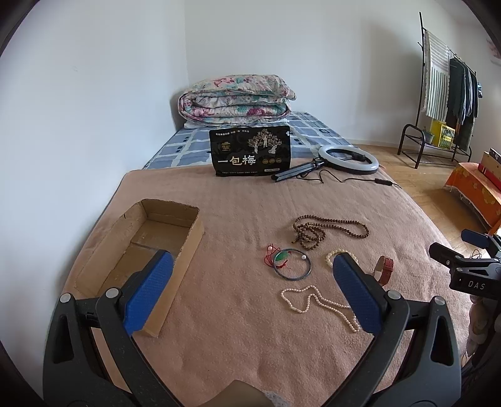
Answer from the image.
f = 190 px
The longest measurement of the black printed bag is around 0.235 meters.
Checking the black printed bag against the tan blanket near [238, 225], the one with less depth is the tan blanket.
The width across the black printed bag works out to 0.148 meters.
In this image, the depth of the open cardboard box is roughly 0.342 meters.
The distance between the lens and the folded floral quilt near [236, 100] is 1.073 meters.
